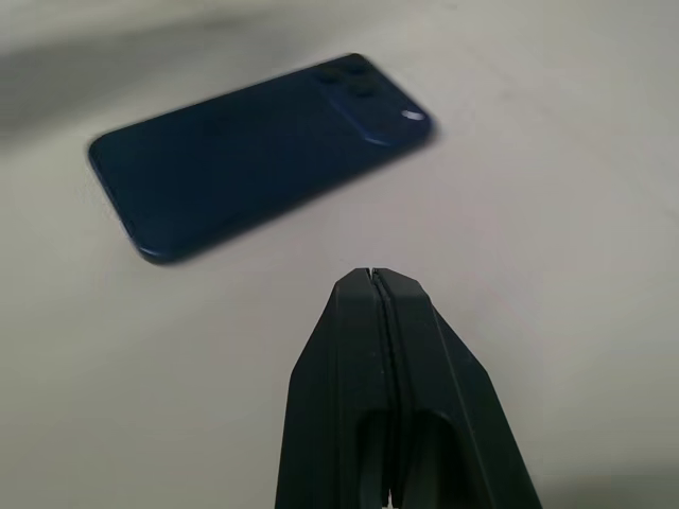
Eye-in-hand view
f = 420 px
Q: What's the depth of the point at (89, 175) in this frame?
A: About 18.4 centimetres from the camera.
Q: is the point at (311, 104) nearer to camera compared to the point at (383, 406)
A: no
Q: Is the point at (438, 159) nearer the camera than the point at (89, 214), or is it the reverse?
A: The point at (89, 214) is nearer.
